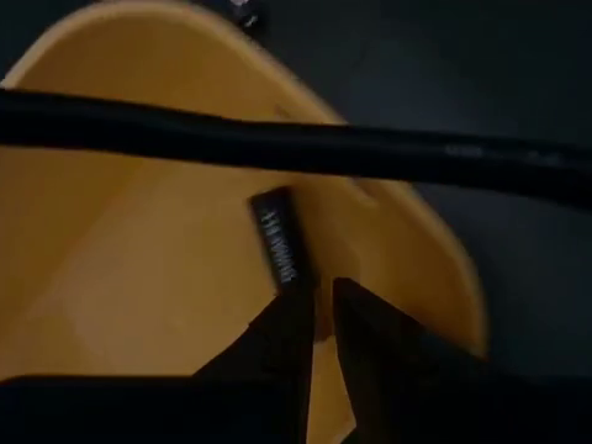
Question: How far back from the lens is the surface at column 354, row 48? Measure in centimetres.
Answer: 12.8 cm

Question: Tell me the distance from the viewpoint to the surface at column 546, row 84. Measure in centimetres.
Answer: 12.6 cm

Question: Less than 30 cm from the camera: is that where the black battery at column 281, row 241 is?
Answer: yes

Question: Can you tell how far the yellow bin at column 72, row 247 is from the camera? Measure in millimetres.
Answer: 123 mm

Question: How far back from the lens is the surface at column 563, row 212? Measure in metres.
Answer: 0.128 m

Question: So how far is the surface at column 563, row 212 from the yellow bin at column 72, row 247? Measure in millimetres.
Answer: 156 mm

